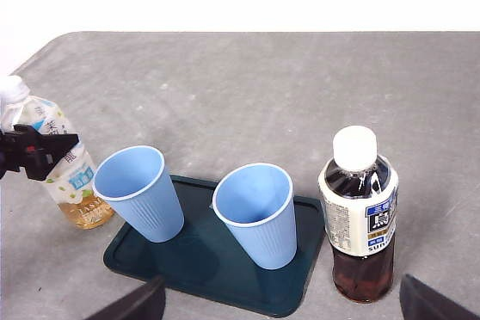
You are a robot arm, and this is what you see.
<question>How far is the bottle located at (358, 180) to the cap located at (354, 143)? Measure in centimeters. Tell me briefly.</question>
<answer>Estimated: 2.9 cm.</answer>
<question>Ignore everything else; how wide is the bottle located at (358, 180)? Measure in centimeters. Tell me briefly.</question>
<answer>Maybe 5.8 cm.</answer>
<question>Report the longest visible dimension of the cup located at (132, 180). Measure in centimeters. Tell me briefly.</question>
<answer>Somewhere around 11.9 cm.</answer>
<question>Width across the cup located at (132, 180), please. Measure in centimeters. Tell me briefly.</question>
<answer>Somewhere near 7.5 cm.</answer>
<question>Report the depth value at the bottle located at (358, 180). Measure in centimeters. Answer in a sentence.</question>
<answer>Its depth is about 28.5 cm.</answer>
